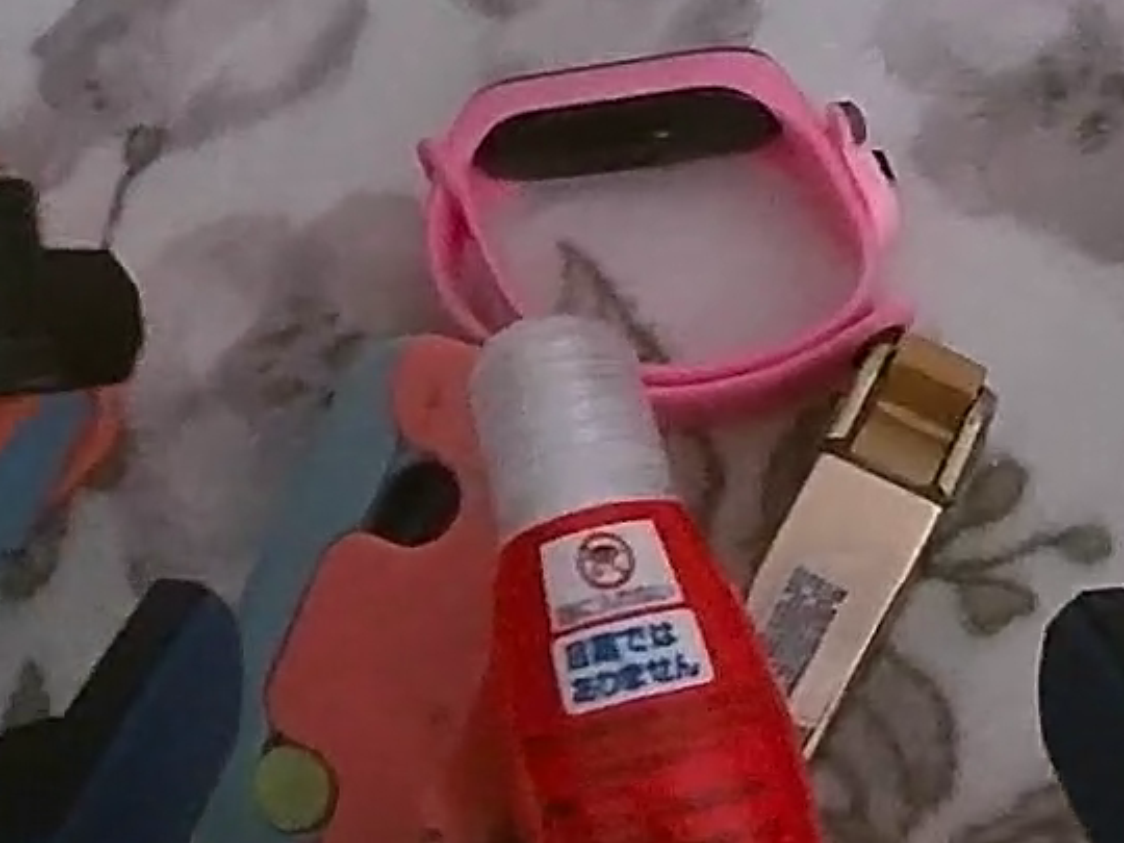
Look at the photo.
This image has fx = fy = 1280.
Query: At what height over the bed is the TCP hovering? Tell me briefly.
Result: The tool tip's height over the bed is 1.0 inches.
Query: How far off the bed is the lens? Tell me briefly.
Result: The lens's height over the bed is 6.1 inches.
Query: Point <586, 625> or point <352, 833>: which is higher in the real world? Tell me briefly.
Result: The one that's higher is point <586, 625>.
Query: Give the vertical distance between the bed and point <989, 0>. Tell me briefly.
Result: Measured up from the bed, point <989, 0> is at 0.0 inches.
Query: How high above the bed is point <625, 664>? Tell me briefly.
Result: Measured up from the bed, point <625, 664> is at 1.6 inches.
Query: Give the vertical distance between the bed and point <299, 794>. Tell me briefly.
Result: Relative to the bed, the height of point <299, 794> is 0.7 inches.
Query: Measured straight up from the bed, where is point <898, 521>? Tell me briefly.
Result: Relative to the bed, the height of point <898, 521> is 0.7 inches.
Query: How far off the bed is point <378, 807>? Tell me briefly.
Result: Measured up from the bed, point <378, 807> is at 0.7 inches.
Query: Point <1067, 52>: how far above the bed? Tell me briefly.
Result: Measured up from the bed, point <1067, 52> is at 0.0 inches.
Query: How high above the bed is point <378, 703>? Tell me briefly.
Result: Relative to the bed, the height of point <378, 703> is 0.8 inches.
